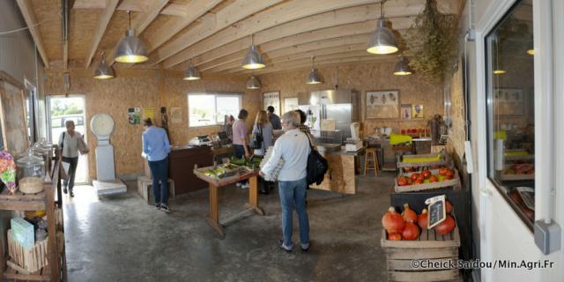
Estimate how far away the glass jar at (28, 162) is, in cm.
267.0
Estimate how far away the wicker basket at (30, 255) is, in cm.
248.8
